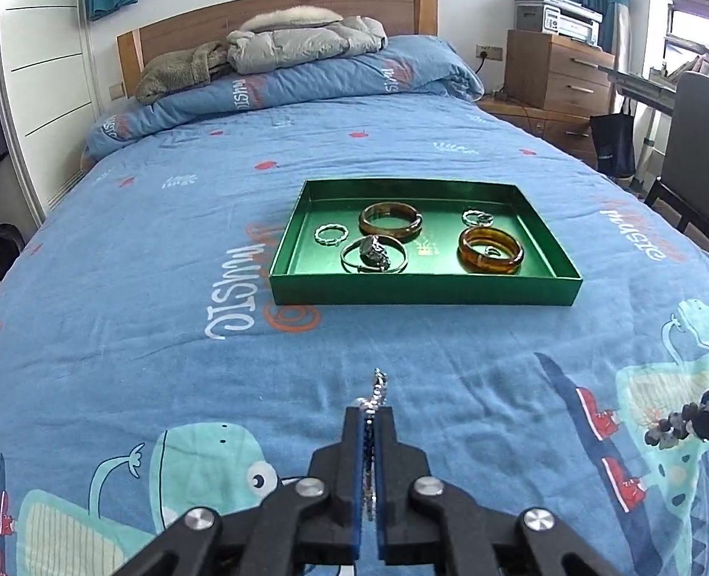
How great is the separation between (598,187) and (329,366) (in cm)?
64.6

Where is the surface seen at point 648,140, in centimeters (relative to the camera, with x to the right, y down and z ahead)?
(155.4, -85.3, 131.7)

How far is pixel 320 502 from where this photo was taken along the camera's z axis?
0.232 ft

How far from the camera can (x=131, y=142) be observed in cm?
106.4

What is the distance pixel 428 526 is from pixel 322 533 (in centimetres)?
2.4

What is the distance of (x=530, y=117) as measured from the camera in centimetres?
147.4

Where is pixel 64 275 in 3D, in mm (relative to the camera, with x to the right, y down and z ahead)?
(-461, -33, 431)

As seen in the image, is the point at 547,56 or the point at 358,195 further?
the point at 547,56

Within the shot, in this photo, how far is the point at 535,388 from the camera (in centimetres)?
24.7

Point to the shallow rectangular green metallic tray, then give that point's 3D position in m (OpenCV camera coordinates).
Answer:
[426, 284], at (0.063, -0.004, 0.310)

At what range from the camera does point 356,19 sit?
1.172 metres

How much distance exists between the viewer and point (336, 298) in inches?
12.82

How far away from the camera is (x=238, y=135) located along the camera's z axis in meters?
0.869

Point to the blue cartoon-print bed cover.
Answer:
(141, 255)

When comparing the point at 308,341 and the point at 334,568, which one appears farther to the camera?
the point at 308,341

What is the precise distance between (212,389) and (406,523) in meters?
0.239

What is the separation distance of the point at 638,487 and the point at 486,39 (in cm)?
213.6

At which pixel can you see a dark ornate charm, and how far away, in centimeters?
(374,255), 36.7 centimeters

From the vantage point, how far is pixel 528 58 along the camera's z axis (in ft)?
4.728

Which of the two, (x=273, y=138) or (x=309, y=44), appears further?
(x=309, y=44)
